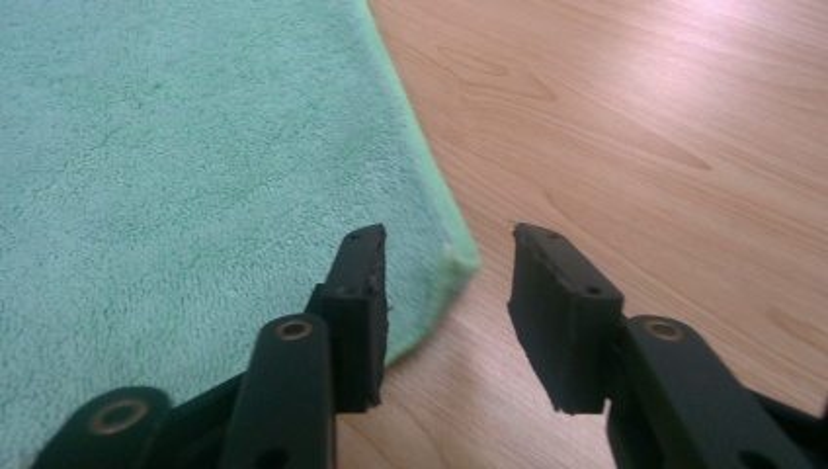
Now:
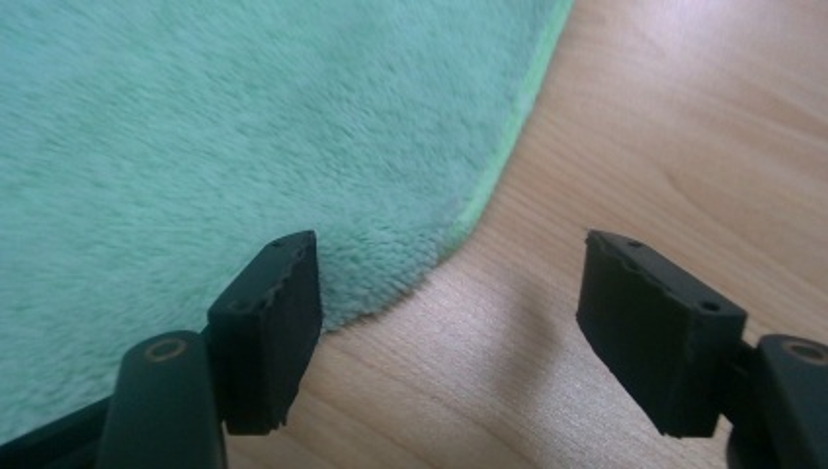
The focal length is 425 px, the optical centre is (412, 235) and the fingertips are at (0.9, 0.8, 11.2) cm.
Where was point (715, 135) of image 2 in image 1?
[585, 161]
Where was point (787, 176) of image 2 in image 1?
[647, 193]
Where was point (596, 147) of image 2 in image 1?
[487, 172]
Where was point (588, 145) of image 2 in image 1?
[481, 171]
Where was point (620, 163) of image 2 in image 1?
[506, 184]
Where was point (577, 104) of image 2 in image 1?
[477, 138]
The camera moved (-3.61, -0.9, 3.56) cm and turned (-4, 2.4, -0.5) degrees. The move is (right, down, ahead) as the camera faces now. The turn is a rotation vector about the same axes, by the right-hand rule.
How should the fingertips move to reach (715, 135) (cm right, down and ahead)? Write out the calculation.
Same point in image 1: (585, 161)
Lens distortion: small
With the camera's turn undone = (585, 161) rotated by (4, -2.4, 0.5) degrees = (568, 133)
Disparity in x = 568 − 715 = -147 px
Pixels from centre = 568 − 412 = 156 px
Depth = (focal length × move right − pixels from centre × move ahead) / disparity = (425 × (-3.61) − 156 × 3.56) / (-147) = (-1534.25 − 555.36) / (-147) = -2089.61 / (-147) = 14.2 cm
Right of the camera = (x − centre x) × depth / focal length = (715 − 412) × 14.2 / 425 = 10.1 cm
Down from the camera = (y − centre y) × depth / focal length = (135 − 235) × 14.2 / 425 = -3.3 cm
Offset = (right, down, depth) − fingertips = (10.1, -3.3, 14.2) − (0.9, 0.8, 11.2) = (9.2, -4.1, 3.0) cm
Between the fingers? no
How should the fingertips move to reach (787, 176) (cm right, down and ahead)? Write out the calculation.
Same point in image 1: (647, 193)
Lens distortion: small
With the camera's turn undone = (647, 193) rotated by (4, -2.4, 0.5) degrees = (627, 166)
Disparity in x = 627 − 787 = -160 px
Pixels from centre = 627 − 412 = 215 px
Depth = (focal length × move right − pixels from centre × move ahead) / disparity = (425 × (-3.61) − 215 × 3.56) / (-160) = (-1534.25 − 765.4) / (-160) = -2299.65 / (-160) = 14.4 cm
Right of the camera ≈ 12.9 cm
Down from the camera ≈ -2.0 cm
Offset = (right, down, depth) − fingertips = (12.9, -2.0, 14.4) − (0.9, 0.8, 11.2) = (12.0, -2.8, 3.2) cm
Between the fingers? no
